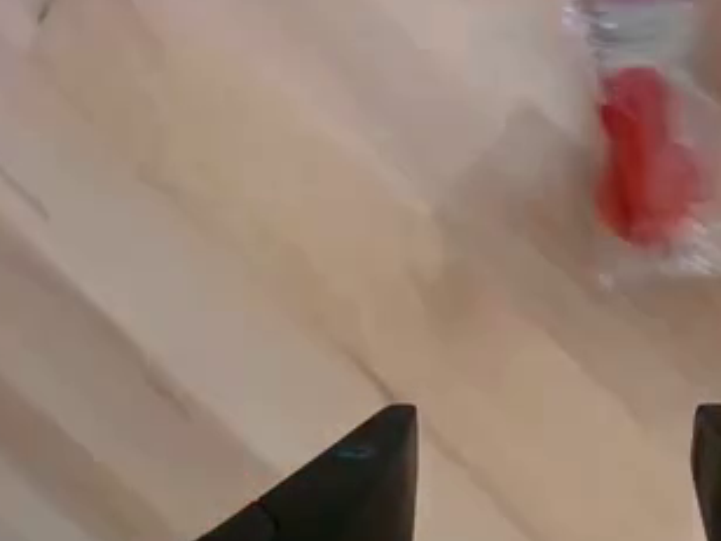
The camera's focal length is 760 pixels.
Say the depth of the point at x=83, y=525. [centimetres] ~28.4 centimetres.
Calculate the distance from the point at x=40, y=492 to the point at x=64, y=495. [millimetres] ~10 millimetres.
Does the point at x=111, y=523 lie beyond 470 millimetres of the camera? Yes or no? No.
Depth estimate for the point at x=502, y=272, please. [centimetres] ~21.2 centimetres.
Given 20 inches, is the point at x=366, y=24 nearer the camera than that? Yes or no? Yes.
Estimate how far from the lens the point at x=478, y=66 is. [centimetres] ~20.5 centimetres.
